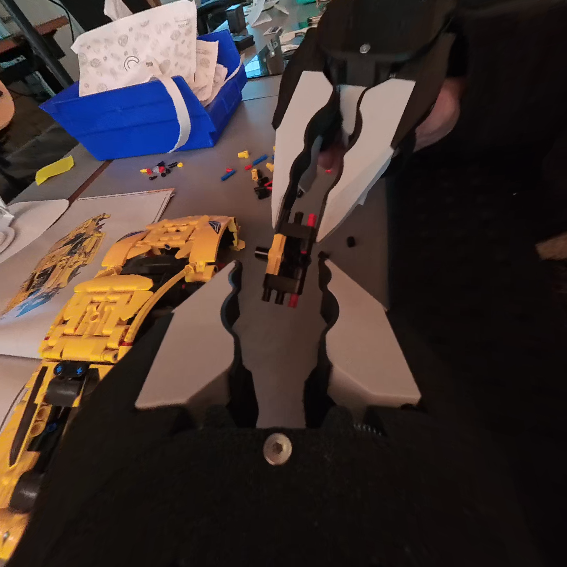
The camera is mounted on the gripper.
> The grey table seen at [214, 172] is less than 30 cm from camera, true? Reply YES or NO.
NO
> Measure the straight-line distance from the sub-assembly seen at [285, 264] to the surface at [371, 89]. Report lengths in cm. Tell me briefly.
roughly 11.2 cm
> Give an estimate of the distance between the grey table seen at [214, 172] and the surface at [0, 143]. Report lengths in cm. Tell me briefly.
It's about 246.1 cm.
